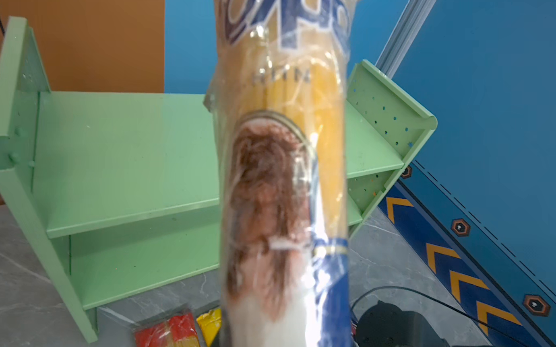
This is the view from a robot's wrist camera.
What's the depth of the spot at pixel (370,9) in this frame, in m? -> 0.627 meters
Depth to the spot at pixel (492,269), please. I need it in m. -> 0.633 meters
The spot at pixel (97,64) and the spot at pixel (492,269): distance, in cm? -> 90.8 centimeters
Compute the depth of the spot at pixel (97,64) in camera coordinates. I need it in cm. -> 44.4 centimeters
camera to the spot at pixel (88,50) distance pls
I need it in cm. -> 42.5 centimeters
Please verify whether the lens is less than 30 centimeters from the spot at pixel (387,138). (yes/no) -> no
